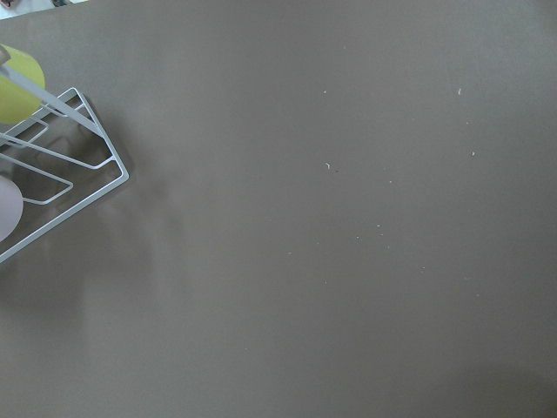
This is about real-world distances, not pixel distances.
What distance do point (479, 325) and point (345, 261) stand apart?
0.146m

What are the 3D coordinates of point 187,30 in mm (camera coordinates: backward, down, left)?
(-488, -219, 110)

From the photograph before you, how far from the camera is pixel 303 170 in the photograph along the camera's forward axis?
44.8 centimetres

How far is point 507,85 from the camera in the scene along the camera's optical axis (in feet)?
1.443

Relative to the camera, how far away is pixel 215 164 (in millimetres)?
459

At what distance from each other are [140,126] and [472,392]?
45.5 cm

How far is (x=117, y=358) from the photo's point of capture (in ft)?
1.430

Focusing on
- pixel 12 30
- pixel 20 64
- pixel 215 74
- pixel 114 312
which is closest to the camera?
pixel 20 64

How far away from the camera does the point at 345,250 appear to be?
0.430 meters

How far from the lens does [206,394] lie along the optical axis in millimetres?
421

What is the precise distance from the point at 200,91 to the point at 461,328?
383mm

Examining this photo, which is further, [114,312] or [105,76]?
[105,76]

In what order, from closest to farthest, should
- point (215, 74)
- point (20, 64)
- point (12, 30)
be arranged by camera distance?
1. point (20, 64)
2. point (215, 74)
3. point (12, 30)

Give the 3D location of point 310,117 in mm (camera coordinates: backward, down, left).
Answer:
(-456, -105, -35)

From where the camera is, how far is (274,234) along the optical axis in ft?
1.444

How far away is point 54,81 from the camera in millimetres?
496

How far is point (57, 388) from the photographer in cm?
43.7

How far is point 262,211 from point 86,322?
229 mm

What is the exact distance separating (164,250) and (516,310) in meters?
0.371

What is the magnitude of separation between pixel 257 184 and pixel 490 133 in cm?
25.7

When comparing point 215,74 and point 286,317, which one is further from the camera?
point 215,74

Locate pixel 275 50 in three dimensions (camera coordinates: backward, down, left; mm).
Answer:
(-473, -187, 4)

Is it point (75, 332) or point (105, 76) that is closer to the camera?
point (75, 332)
